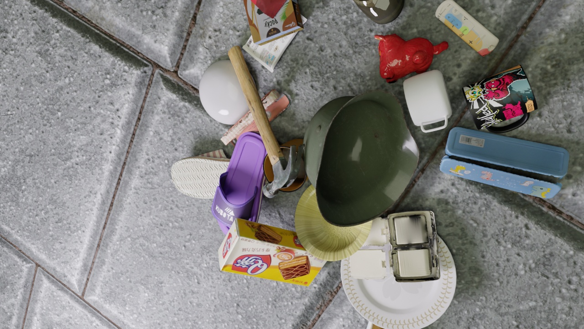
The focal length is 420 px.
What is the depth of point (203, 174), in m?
0.992
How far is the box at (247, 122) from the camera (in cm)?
94.4
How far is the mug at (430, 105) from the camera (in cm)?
77.0
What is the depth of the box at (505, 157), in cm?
79.4
